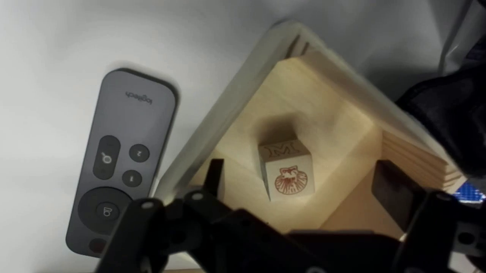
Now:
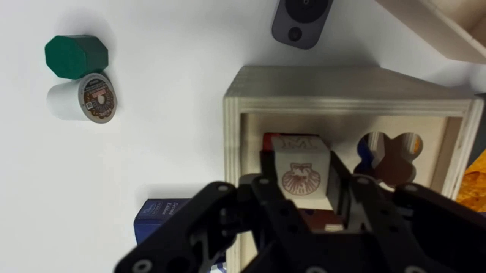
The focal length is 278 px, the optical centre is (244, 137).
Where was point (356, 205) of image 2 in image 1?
on the gripper
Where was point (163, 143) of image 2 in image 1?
out of view
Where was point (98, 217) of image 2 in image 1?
out of view
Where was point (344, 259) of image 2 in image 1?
on the gripper
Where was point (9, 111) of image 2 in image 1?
out of view
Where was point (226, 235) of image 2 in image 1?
on the gripper
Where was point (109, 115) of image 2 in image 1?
out of view
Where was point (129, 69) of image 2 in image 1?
out of view
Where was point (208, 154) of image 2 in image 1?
out of view
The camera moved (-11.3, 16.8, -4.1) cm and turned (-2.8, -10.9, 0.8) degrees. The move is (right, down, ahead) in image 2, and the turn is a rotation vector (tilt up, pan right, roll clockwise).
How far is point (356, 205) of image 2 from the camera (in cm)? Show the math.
In image 1: it moves with the camera, so can't triangulate
Estimated depth ≈ 10.8 cm
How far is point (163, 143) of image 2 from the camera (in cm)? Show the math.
In image 1: out of view, so can't triangulate
Estimated depth ≈ 32.1 cm
